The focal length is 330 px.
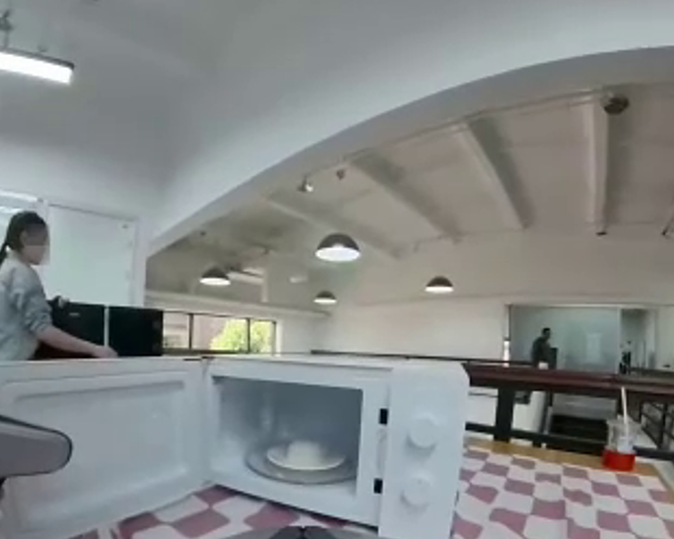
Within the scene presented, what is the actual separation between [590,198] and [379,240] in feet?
11.31

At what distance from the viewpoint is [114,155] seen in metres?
3.06

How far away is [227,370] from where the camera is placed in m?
0.53

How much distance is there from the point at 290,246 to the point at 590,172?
4.70 metres

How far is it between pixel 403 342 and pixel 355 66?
4.97 metres

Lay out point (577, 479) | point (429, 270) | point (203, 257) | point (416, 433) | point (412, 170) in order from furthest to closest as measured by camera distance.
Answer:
point (429, 270), point (203, 257), point (412, 170), point (577, 479), point (416, 433)

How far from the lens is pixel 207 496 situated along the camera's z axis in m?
0.46

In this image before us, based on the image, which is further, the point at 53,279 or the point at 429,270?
the point at 429,270

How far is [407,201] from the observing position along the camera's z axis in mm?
5067

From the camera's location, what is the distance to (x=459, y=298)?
574.0 centimetres

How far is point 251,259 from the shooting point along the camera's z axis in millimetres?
5985

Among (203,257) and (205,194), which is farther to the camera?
(203,257)

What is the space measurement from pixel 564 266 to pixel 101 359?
20.171 feet

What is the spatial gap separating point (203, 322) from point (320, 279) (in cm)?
236.2

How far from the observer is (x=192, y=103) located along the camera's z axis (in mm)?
3192

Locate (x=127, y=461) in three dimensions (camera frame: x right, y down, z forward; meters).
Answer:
(-0.316, 0.274, 0.375)

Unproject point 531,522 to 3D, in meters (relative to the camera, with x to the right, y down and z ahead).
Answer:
(0.340, 0.393, 0.401)

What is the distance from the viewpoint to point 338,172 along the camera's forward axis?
413.4 centimetres

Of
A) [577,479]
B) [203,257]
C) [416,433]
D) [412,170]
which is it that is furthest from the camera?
[203,257]

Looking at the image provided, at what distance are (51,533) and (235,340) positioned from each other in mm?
5470

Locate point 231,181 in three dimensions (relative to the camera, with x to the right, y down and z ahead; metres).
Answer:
(-0.767, -0.678, 2.432)

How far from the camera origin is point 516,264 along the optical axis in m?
5.44

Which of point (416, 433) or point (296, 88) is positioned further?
point (296, 88)
